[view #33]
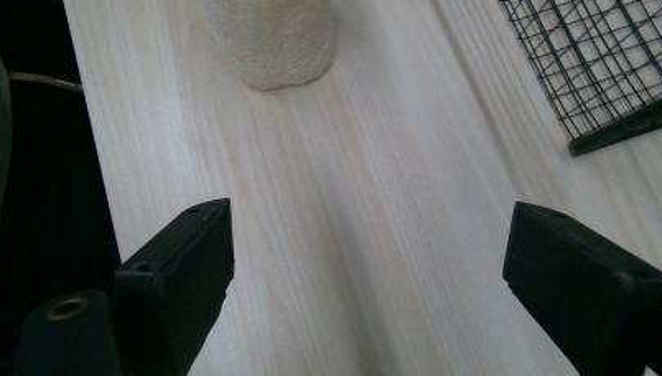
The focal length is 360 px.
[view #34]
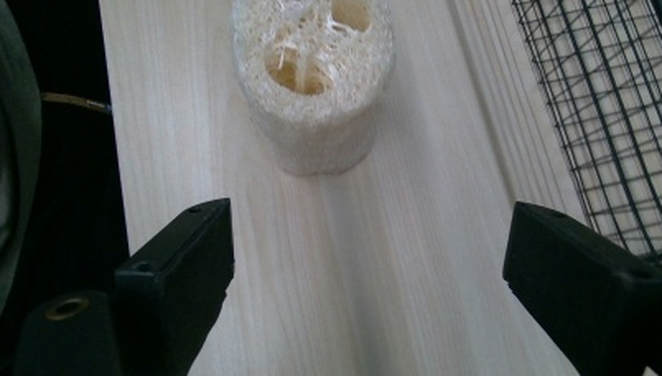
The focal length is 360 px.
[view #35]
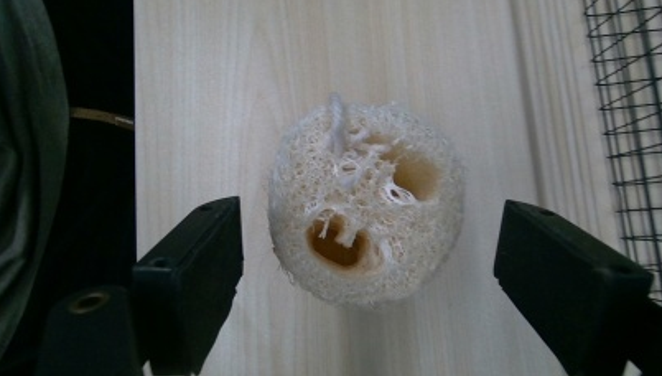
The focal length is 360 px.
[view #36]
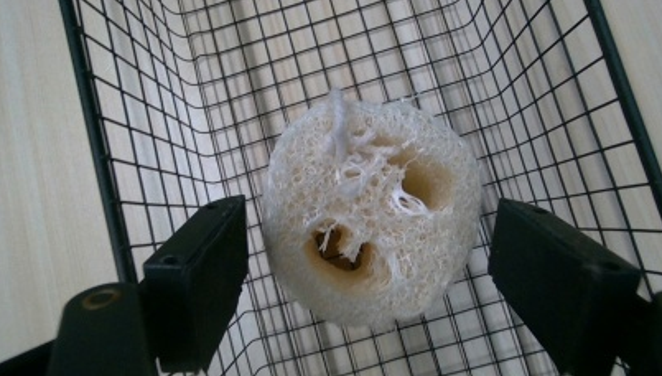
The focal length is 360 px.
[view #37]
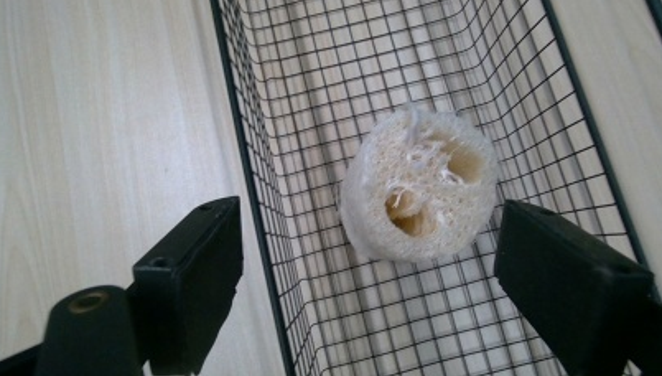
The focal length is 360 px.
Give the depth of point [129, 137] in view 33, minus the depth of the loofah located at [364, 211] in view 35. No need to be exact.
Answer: 9 cm
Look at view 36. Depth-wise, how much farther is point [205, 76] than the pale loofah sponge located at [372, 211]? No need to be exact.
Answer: 9 cm
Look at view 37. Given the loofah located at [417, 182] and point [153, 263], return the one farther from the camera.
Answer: the loofah located at [417, 182]
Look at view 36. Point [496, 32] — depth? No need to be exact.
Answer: 18 cm
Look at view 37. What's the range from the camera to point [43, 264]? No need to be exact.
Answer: 22 cm
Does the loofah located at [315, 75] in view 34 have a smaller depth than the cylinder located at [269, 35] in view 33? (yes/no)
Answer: yes
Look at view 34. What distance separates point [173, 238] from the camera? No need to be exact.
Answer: 8 cm
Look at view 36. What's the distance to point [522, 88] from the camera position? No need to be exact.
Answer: 17 cm
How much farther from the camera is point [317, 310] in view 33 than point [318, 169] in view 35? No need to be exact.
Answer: 8 cm
